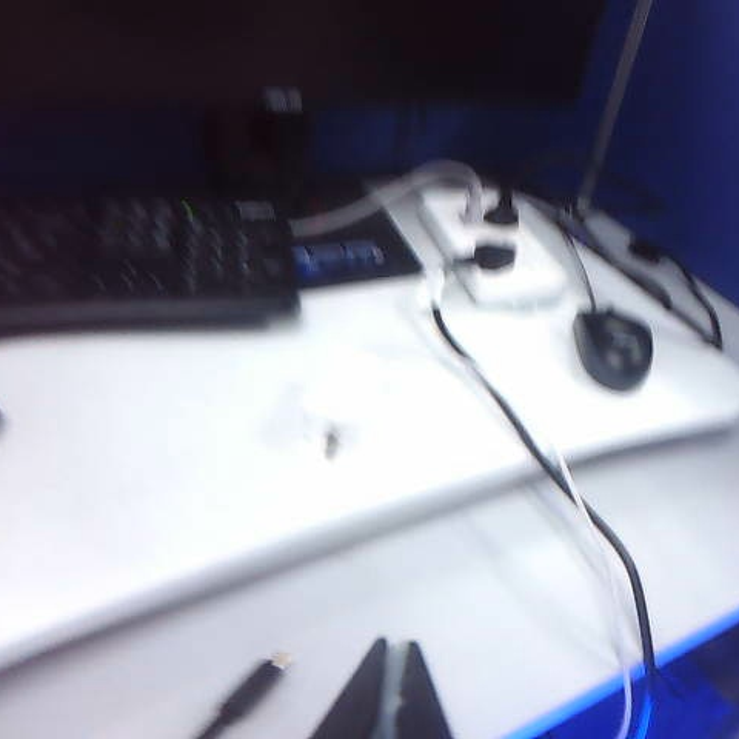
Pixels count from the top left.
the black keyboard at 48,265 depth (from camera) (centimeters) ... 50.9
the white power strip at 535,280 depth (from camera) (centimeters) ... 63.5
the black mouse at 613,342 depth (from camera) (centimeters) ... 56.9
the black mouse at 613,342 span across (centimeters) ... 6.0
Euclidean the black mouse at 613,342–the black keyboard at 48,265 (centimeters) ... 43.0
